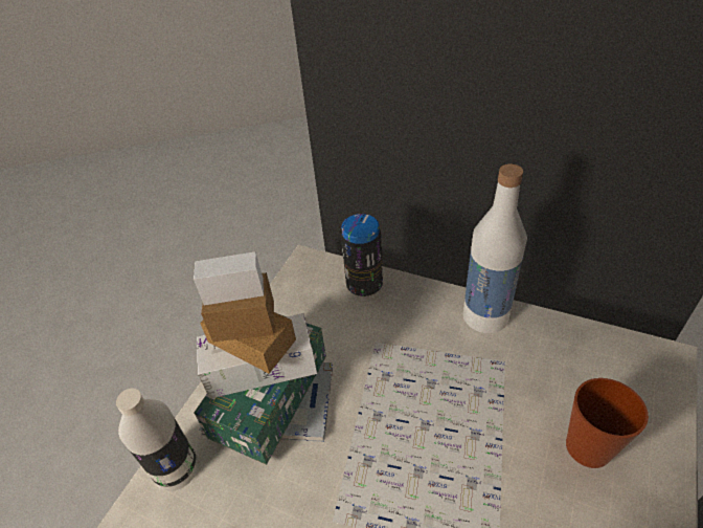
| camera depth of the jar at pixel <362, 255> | 89 cm |
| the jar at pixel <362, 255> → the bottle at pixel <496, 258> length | 22 cm |
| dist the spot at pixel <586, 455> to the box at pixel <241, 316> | 48 cm |
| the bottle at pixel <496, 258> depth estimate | 77 cm |
